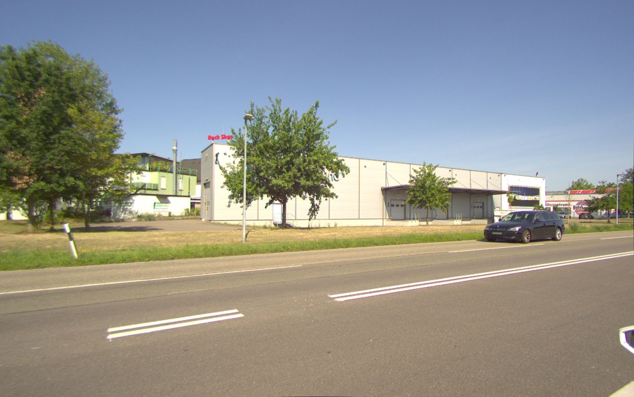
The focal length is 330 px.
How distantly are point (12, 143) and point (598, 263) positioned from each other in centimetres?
2270

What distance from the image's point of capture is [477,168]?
6039 cm

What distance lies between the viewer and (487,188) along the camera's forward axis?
55.9 m

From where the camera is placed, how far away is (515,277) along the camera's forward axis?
21.6ft

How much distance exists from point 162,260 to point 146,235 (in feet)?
20.7

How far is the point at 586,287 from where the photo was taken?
233 inches

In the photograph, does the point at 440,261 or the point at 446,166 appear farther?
the point at 446,166

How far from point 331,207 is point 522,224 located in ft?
98.1

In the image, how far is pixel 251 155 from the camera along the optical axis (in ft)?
60.8

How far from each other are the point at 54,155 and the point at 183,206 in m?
33.9

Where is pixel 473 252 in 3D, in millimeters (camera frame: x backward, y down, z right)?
(-10338, 1587, 4893)

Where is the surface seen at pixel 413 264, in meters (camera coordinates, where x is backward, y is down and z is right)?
(-8.07, 1.51, 2.35)

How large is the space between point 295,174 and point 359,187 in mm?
28667

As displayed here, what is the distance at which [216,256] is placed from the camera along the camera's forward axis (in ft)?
32.5

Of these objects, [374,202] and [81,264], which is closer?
[81,264]

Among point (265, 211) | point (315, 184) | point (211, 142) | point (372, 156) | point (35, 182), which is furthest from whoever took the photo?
point (372, 156)

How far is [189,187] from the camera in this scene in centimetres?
5749

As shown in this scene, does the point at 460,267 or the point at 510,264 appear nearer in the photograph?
the point at 460,267

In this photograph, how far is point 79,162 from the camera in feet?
60.0

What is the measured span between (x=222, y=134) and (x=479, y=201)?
47940 mm

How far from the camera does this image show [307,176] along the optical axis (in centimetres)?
1921

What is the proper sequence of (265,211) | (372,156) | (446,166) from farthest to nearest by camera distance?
1. (446,166)
2. (372,156)
3. (265,211)

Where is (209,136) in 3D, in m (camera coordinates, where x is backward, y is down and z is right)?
(-37.76, -7.15, -12.73)
